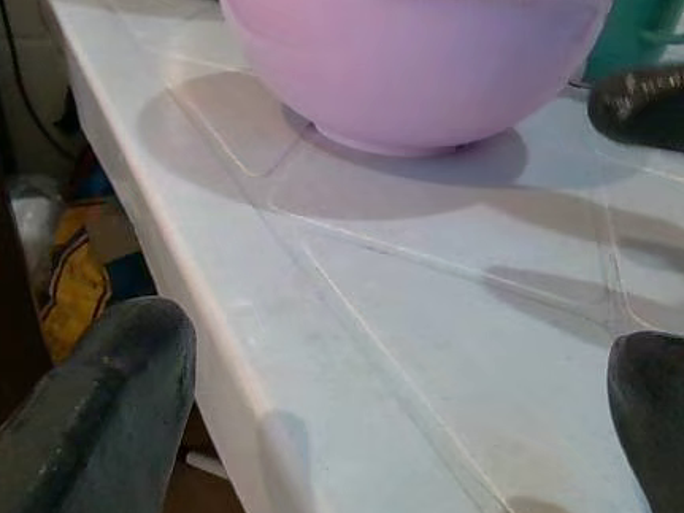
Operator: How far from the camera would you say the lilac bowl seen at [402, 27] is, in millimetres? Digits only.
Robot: 184
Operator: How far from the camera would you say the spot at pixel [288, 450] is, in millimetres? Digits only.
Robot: 126
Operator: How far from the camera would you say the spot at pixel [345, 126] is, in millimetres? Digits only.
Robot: 230
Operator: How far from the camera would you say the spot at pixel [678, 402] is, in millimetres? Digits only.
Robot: 79
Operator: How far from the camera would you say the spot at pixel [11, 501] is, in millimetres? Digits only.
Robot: 56
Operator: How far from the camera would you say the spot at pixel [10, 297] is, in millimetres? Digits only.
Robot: 427
